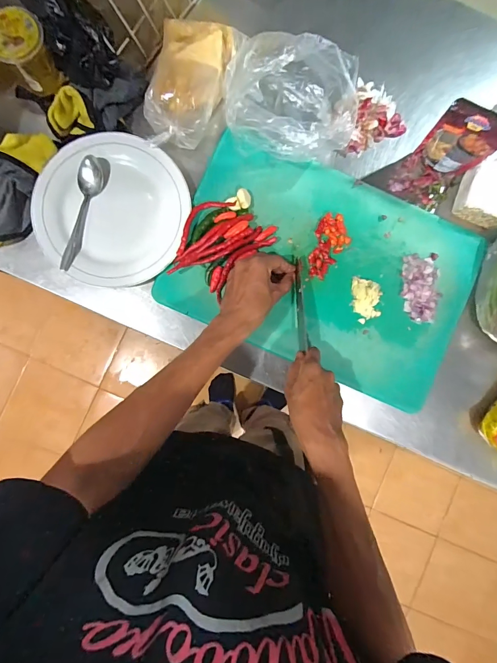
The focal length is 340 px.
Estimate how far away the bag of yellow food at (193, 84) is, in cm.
47.3
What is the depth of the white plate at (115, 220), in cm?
50.3
